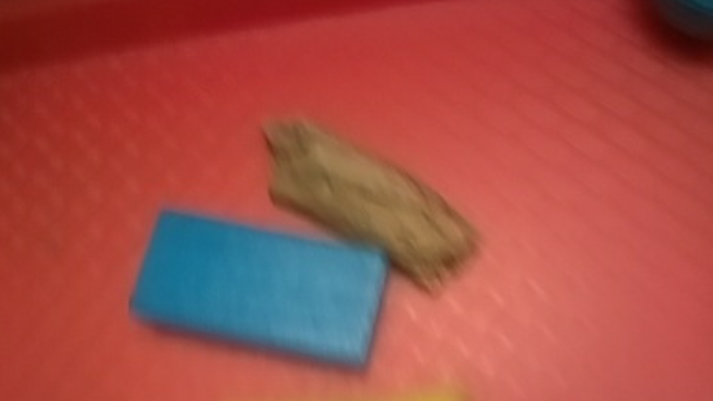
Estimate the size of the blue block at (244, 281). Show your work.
Actual size: about 6.1 cm
Opposite edges: (145, 261), (378, 310)
Apparent size = sqrt((378 - 145)^2 + (310 - 261)^2) = 238 px
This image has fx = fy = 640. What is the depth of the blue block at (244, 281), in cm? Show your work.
Distance = focal length * actual size / apparent size = 640 * 6.1 / 238 = 16.4 cm
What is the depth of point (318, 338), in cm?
15.5
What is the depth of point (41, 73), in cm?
19.2
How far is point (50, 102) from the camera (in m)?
0.189
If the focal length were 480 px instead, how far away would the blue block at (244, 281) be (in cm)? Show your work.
Distance = focal length * actual size / apparent size = 480 * 6.1 / 238 = 12.3 cm
